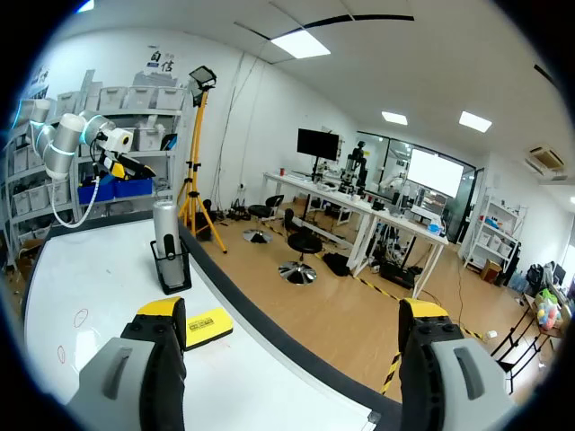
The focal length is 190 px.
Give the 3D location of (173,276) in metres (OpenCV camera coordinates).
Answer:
(-0.250, 0.119, 0.331)

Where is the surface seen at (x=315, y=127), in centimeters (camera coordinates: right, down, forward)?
(51.8, -202.6, 381.9)

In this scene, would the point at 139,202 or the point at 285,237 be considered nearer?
the point at 139,202

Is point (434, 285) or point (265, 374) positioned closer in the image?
point (265, 374)

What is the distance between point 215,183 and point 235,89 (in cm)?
145.4

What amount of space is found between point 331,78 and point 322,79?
0.20 metres

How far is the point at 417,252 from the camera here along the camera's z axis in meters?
2.94

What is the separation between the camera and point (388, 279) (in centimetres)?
192.5

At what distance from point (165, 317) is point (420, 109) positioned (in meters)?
4.25

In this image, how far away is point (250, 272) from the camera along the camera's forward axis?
65.77 inches

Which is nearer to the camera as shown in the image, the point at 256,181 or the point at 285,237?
the point at 285,237

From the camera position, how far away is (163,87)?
113.0 cm

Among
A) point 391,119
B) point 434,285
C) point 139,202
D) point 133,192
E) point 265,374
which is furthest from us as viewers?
point 391,119

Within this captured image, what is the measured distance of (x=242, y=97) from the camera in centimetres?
232.7

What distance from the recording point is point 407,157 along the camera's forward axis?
179.28 inches

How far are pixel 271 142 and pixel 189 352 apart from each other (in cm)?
328.1

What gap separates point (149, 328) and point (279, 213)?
3318 millimetres

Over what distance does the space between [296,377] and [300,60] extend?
3.44 metres

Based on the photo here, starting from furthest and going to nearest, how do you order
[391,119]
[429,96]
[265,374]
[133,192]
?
[391,119] > [429,96] > [133,192] > [265,374]

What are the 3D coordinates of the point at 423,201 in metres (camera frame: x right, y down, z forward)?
(1.389, -0.192, 1.652)

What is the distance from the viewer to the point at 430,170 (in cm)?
151.6

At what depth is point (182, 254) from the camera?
323mm

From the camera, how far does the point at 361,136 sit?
17.081 feet
